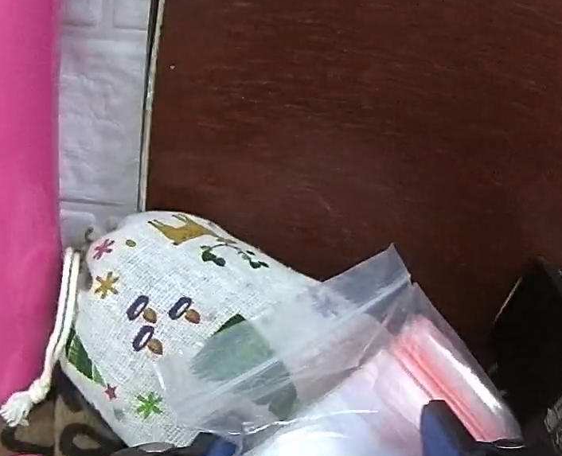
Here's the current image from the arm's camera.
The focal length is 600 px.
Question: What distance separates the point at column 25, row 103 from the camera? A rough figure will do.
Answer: about 7 inches

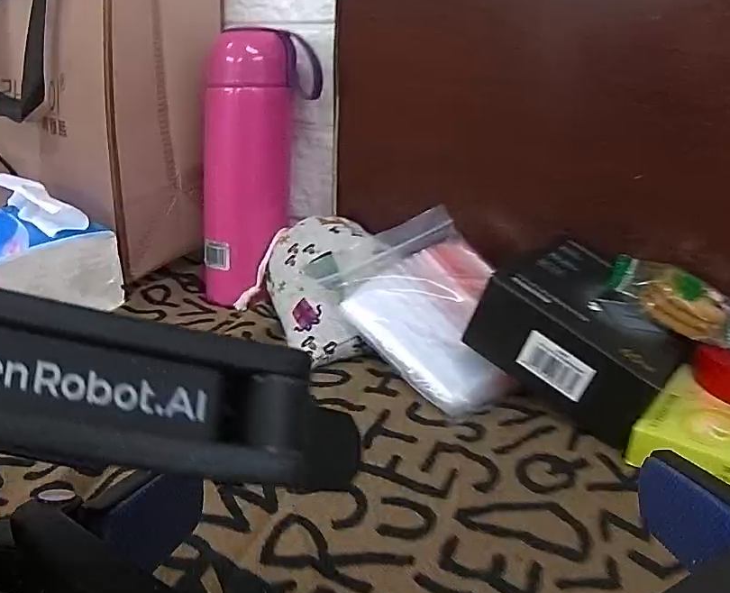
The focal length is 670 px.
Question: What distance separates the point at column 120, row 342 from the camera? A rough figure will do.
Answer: about 3 inches

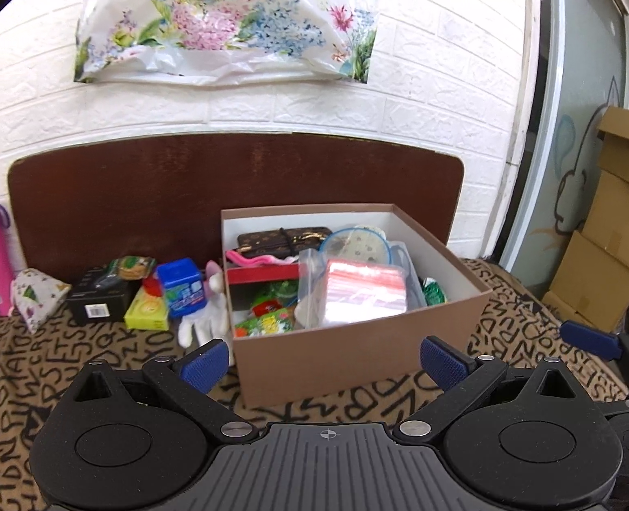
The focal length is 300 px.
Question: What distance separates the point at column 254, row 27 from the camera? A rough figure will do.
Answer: about 13 inches

